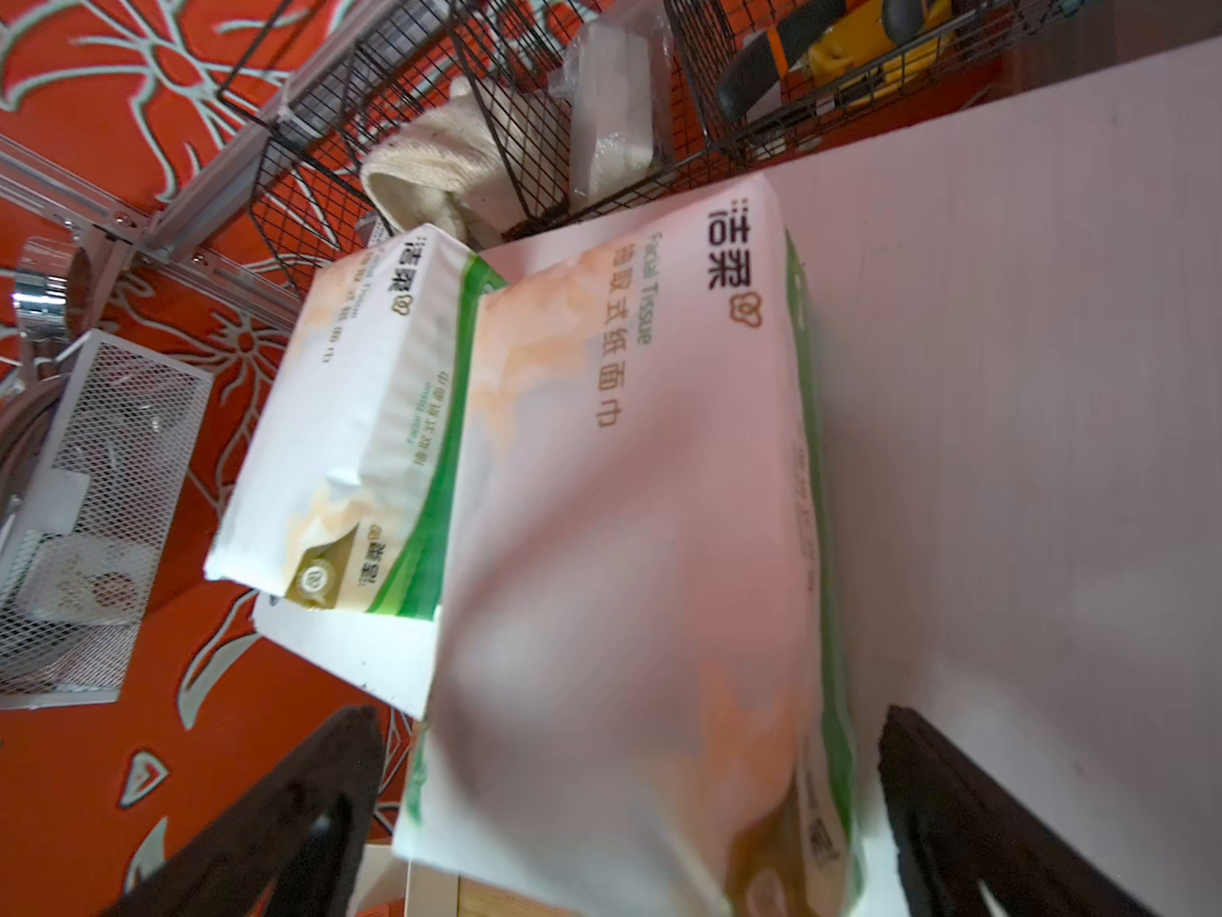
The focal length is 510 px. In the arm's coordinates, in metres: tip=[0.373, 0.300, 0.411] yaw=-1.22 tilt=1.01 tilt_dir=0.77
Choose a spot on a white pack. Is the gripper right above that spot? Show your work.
White pack: at (633, 759)
Spot straight below the gripper: (639, 739)
Offset right in the picture ≈ 0.006 m
Offset up in the picture ≈ -0.001 m
Picture right, in the arm's axes = (cos(yaw), sin(yaw)) = (cos(-1.22), sin(-1.22)) = (0.344, -0.939)
Picture up, in the arm's axes = (-sin(yaw), cos(yaw)) = (0.939, 0.344)
Move = offset right × picture right + offset up × picture up = 0.006 × (0.344, -0.939) + (-0.001) × (0.939, 0.344) = (0.001, -0.006) m
Goal = tip + move = (0.373, 0.300) + (0.001, -0.006) = (0.374, 0.294) m
Length of the move = √(0.001² + (-0.006)²) = 0.006 m
Lined up (within 0.02 m)? 0.006 < 0.02, so yes
